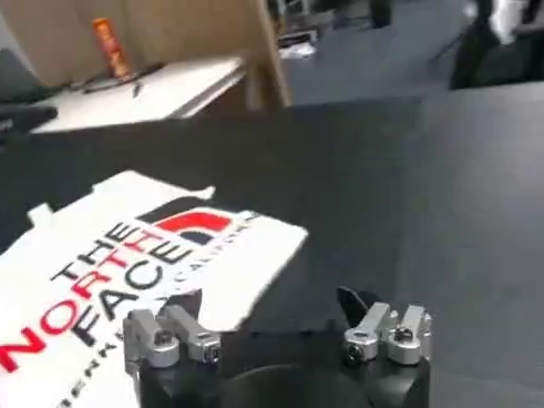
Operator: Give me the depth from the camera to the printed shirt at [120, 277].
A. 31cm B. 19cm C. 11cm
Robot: A
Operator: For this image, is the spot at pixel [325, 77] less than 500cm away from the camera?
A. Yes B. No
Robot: A
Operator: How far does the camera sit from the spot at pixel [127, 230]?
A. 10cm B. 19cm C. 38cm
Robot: C
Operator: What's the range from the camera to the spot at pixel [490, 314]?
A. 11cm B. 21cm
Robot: B
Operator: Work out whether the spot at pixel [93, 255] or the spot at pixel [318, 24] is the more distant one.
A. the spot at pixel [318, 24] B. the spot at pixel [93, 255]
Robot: A
